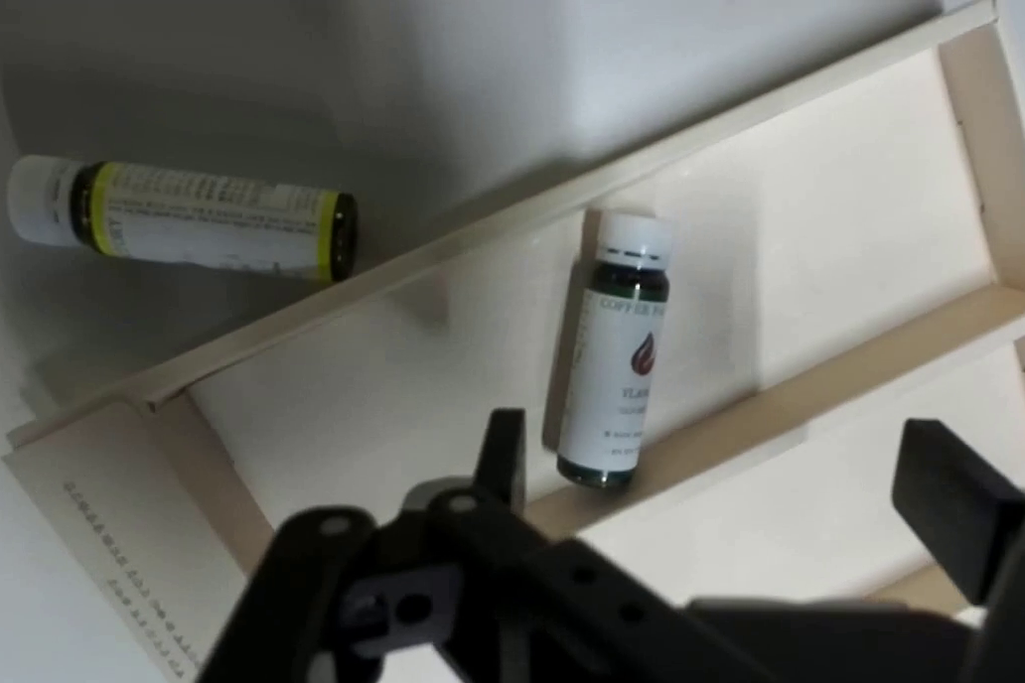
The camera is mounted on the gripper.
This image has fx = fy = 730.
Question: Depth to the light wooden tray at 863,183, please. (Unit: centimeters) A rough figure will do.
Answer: About 22 centimeters.

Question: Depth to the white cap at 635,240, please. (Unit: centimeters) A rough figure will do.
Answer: About 20 centimeters.

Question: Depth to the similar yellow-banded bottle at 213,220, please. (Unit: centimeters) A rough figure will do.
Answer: About 18 centimeters.

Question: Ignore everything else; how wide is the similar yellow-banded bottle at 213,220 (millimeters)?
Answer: Something like 23 millimeters.

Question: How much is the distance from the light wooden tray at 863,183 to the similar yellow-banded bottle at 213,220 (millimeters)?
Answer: Around 179 millimeters, point to point.

